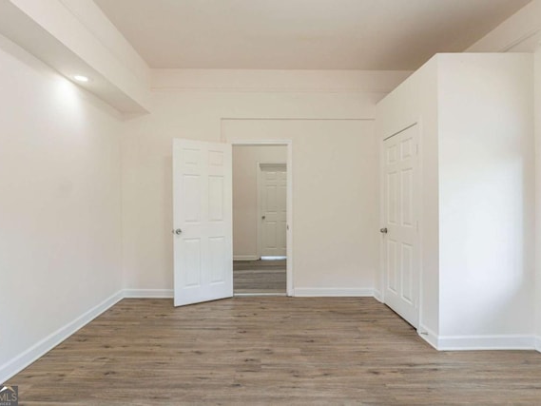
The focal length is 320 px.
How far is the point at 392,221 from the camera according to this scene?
139 inches

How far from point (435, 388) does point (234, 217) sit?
16.4ft

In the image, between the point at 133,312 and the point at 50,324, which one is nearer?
the point at 50,324

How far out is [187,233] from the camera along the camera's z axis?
3.69m

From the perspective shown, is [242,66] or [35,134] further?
[242,66]

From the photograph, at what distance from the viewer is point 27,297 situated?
2.29m

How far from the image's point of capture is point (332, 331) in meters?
2.96

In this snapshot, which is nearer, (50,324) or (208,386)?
(208,386)

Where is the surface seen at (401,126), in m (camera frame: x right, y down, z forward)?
(1.34, -0.78, 3.27)

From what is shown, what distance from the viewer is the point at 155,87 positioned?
12.8 feet

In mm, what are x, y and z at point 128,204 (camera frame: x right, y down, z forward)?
(-1793, 24, 3939)

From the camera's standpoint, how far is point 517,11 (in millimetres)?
2792

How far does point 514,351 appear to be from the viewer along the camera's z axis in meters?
2.57

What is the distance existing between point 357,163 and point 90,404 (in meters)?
3.56

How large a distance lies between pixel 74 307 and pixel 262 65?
10.9 feet

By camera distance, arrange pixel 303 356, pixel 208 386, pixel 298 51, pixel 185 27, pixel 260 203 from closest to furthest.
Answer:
pixel 208 386 < pixel 303 356 < pixel 185 27 < pixel 298 51 < pixel 260 203

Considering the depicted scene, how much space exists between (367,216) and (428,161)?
1.43 meters

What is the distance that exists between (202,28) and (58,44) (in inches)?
50.5

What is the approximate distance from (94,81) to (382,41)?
2877 mm

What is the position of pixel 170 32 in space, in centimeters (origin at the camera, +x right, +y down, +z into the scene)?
(-98, -166, 305)

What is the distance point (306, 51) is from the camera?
11.5 feet

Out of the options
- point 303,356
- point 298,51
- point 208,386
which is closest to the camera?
point 208,386

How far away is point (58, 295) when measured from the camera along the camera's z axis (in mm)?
2664
